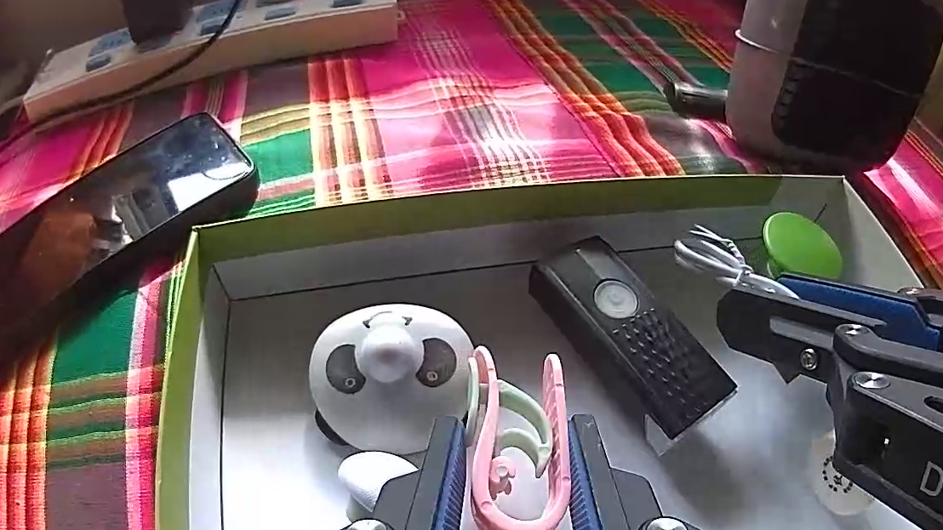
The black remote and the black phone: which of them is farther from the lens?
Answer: The black phone.
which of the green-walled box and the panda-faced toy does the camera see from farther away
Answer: The green-walled box sits farther back.
